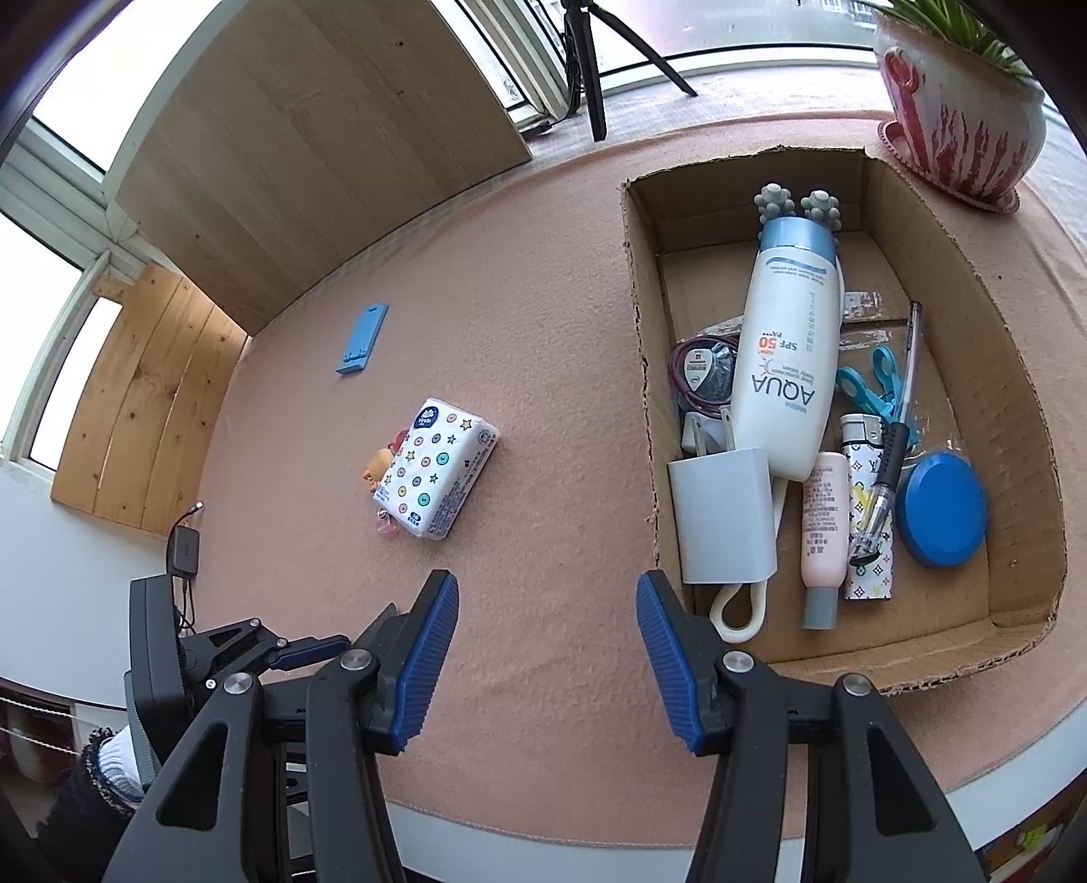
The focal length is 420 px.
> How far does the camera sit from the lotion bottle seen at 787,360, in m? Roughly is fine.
Maybe 0.15 meters.
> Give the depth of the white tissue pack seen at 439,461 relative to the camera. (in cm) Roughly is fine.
The depth is 23 centimeters.
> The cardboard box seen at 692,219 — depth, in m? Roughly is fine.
That's 0.21 meters.
